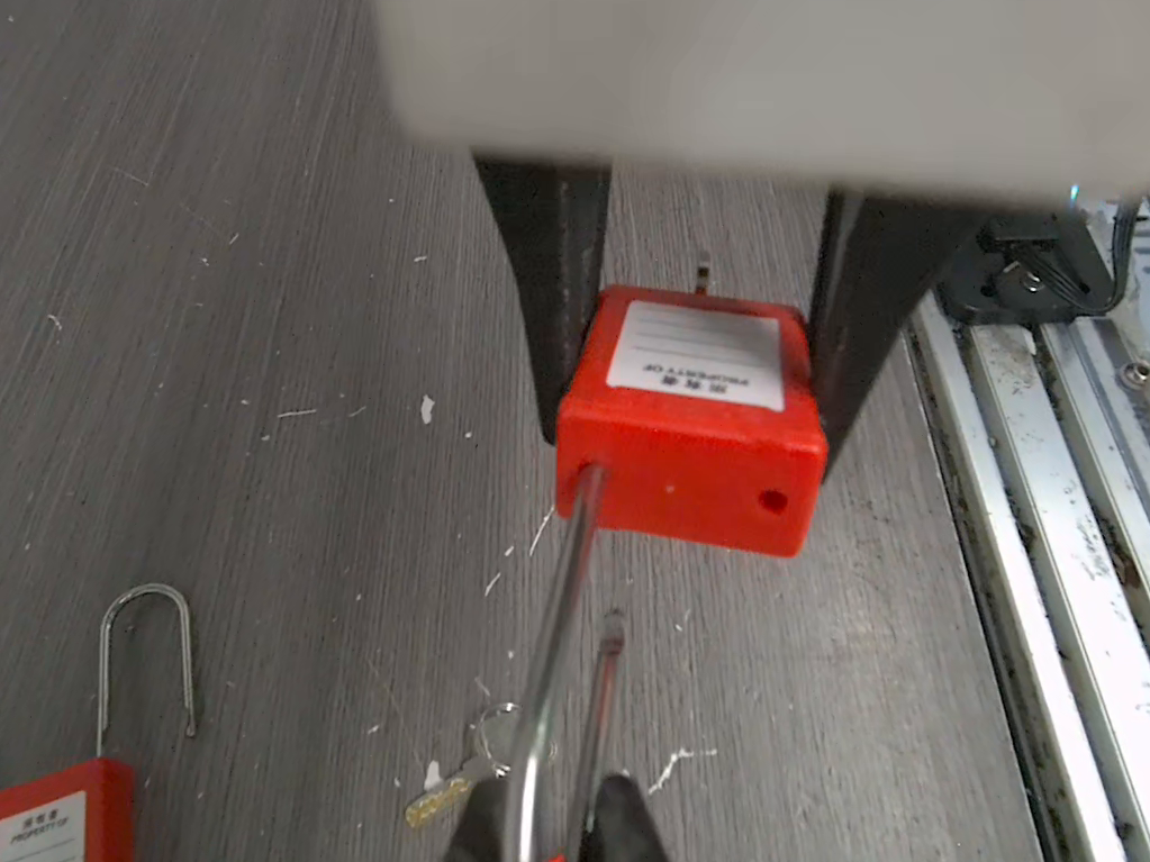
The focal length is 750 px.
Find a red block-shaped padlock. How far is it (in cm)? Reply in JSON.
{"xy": [690, 407], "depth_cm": 11.1}
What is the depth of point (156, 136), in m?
0.429
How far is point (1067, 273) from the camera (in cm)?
33.2
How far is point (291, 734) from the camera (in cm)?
26.1
